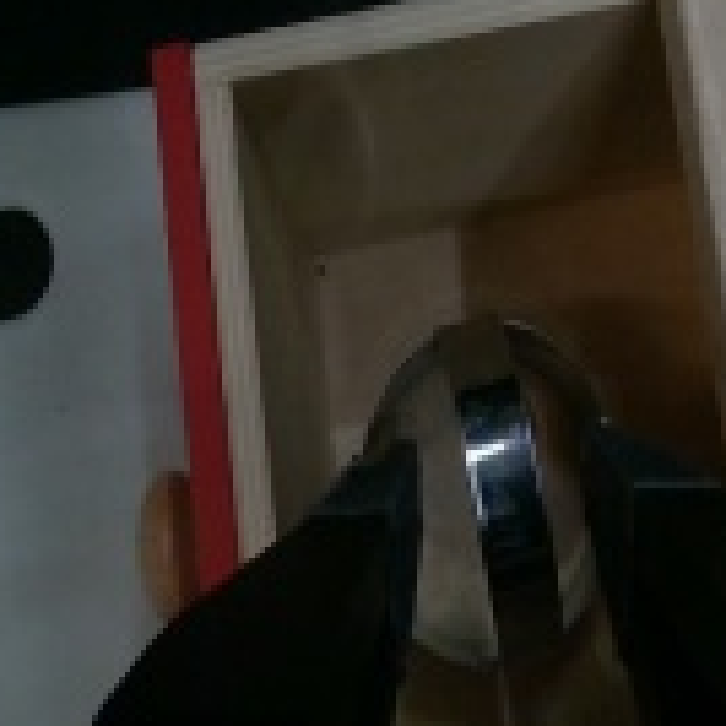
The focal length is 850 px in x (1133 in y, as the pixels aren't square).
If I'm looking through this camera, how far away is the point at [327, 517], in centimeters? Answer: About 11 centimeters
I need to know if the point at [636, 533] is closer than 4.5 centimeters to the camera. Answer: No
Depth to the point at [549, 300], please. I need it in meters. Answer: About 0.20 meters
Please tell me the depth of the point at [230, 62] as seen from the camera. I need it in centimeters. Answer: About 14 centimeters
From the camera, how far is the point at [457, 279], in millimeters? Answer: About 206 millimeters
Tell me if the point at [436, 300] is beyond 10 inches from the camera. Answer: No
